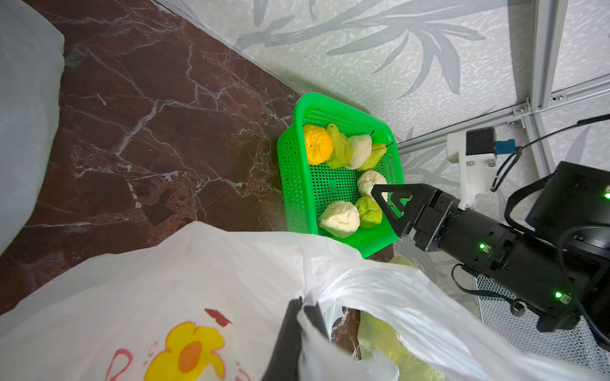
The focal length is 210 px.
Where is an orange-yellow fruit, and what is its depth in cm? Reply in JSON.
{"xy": [318, 140], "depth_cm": 38.2}
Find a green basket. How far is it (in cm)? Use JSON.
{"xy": [306, 179], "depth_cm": 29.8}
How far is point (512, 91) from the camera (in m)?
0.518
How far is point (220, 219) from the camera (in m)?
0.302
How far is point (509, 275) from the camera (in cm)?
20.6
